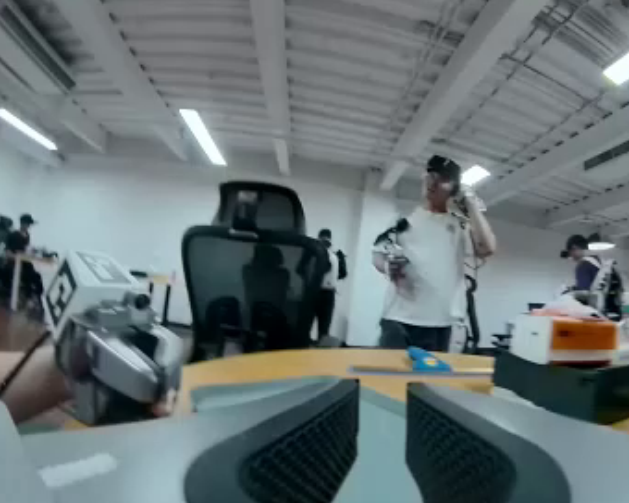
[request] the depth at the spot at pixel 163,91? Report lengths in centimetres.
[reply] 297.7 cm
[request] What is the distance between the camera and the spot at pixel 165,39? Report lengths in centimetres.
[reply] 216.7 cm
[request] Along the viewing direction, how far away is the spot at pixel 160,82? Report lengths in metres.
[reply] 2.809 m
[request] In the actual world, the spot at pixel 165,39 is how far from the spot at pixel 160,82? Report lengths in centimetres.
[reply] 73.1 cm
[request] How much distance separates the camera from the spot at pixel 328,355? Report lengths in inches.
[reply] 26.3 in
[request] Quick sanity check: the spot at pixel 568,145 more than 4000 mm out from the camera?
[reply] no
